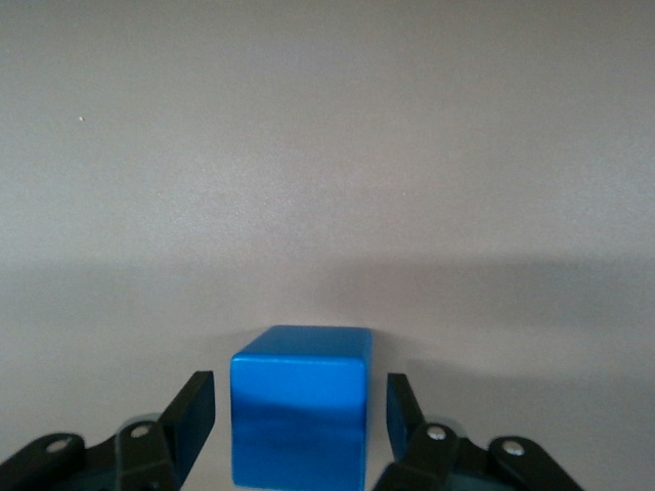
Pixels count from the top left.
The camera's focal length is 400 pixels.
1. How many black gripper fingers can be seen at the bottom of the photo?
There are two black gripper fingers.
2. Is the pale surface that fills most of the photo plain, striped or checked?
The surface is plain, with only soft shadows across it.
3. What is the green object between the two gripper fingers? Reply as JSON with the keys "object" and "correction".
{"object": "block", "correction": "The object between the fingers is blue, not green."}
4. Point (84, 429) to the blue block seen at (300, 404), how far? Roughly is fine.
Roughly 14 cm
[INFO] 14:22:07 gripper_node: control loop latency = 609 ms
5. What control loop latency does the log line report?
The log line reports a control loop latency of 609 ms.
